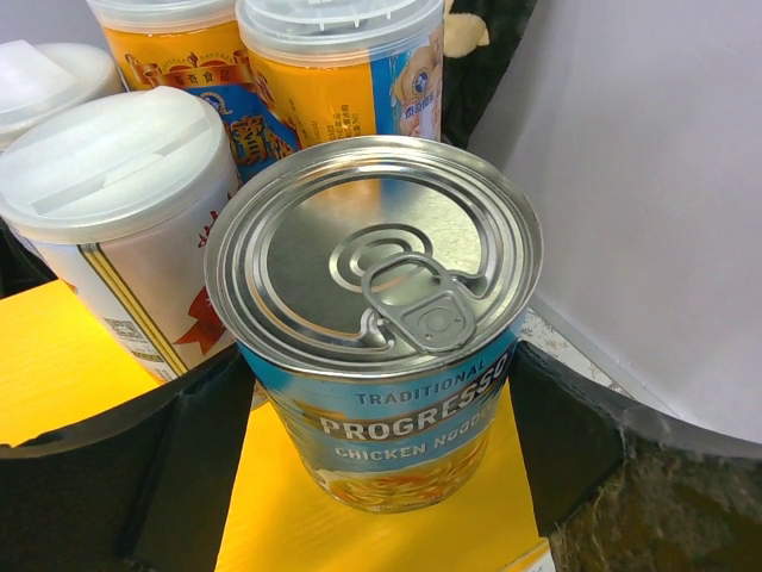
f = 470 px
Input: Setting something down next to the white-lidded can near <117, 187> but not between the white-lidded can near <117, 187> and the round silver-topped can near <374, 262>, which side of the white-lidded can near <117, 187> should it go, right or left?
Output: left
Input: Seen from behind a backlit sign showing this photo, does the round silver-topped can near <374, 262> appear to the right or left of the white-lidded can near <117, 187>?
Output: left
